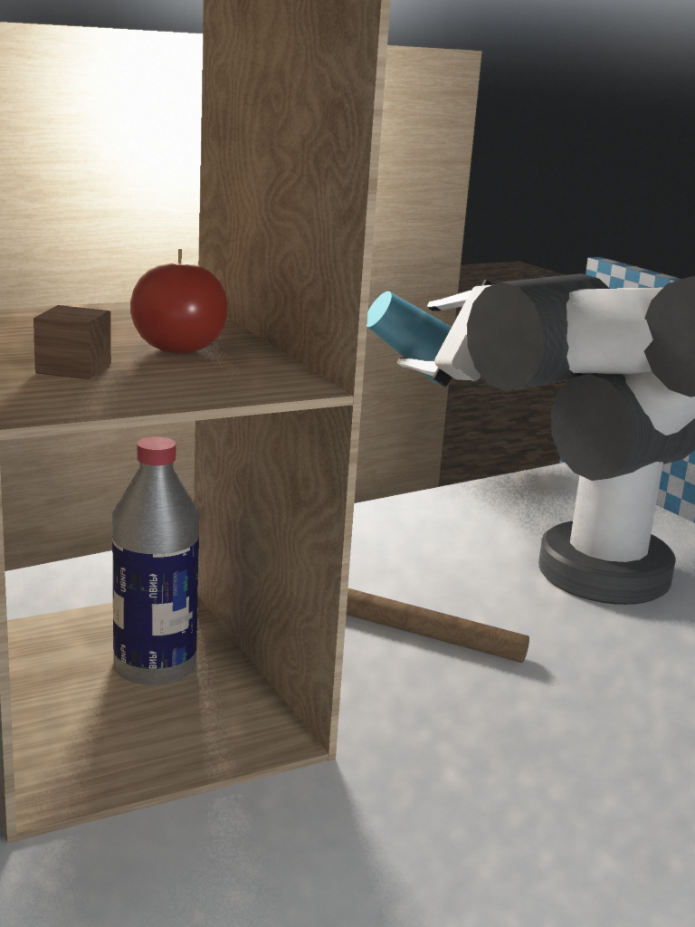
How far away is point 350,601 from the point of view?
1071 millimetres

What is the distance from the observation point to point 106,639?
100.4 centimetres

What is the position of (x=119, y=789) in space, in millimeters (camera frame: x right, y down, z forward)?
(-161, 229, 811)

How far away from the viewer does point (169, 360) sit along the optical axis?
818mm

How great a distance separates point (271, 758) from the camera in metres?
0.86

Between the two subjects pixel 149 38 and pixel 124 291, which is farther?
pixel 124 291

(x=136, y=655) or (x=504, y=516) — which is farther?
(x=504, y=516)

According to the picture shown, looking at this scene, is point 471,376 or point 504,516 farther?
point 504,516

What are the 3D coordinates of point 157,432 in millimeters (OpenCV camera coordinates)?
(-246, -40, 1491)

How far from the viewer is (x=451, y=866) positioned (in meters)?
0.77

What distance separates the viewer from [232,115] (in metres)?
0.89

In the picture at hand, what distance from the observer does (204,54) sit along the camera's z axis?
3.051 ft

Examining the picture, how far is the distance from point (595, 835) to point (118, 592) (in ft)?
1.34

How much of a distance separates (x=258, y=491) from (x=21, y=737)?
0.852 feet

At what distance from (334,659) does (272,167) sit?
1.184 ft

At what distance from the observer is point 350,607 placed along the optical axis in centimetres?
107.0

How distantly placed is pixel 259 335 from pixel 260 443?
8.6 centimetres
